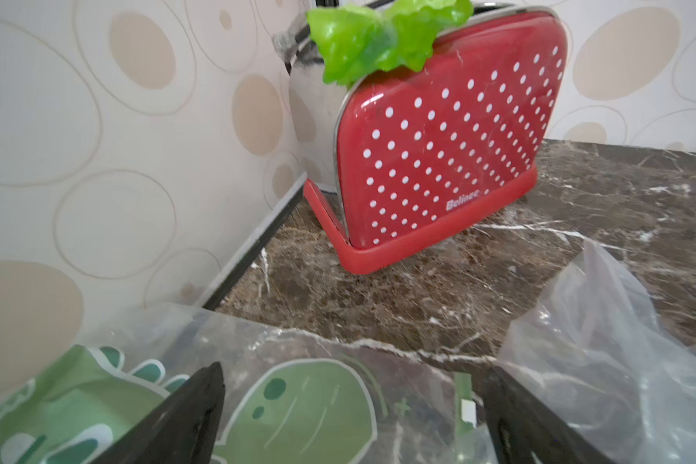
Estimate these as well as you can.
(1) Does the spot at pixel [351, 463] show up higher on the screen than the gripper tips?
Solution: No.
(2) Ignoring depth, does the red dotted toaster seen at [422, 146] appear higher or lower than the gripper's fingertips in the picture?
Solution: Higher.
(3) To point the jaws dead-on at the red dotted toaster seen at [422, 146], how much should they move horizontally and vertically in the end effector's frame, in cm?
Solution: Right 6.1 cm and up 4.8 cm.
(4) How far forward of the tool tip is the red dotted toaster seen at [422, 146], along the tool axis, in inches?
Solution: Approx. 6.5 in.
